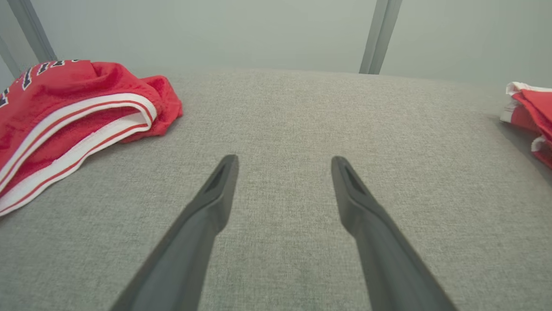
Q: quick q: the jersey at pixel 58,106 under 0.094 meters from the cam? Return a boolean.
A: False
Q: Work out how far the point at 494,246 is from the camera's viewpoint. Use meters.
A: About 0.167 meters.
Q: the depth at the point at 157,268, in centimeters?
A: About 6.0 centimeters.
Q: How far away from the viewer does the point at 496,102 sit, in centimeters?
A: About 34.1 centimeters.
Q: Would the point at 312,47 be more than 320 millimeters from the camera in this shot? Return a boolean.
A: True
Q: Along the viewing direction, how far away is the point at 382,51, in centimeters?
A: About 68.8 centimeters.
